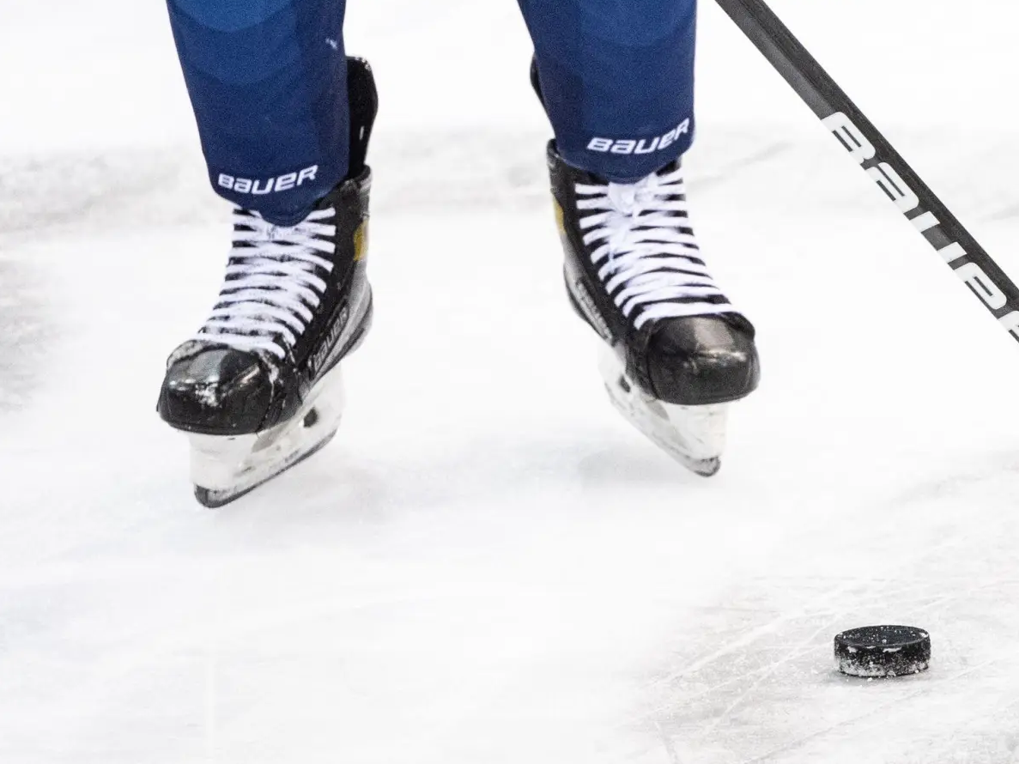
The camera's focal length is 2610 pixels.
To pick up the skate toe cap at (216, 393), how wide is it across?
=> 0.3 ft.
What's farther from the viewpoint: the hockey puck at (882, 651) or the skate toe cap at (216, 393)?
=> The skate toe cap.
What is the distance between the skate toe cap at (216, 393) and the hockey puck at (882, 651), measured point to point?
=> 2.2 ft.
